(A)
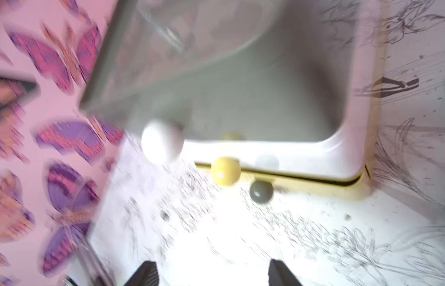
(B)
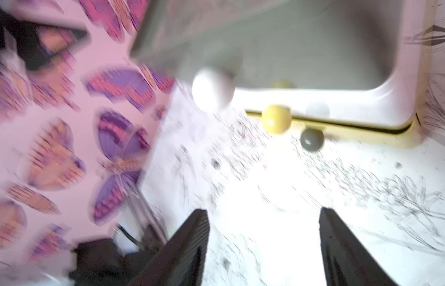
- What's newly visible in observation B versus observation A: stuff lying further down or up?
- down
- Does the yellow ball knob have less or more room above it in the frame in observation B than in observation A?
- less
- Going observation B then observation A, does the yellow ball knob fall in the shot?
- yes
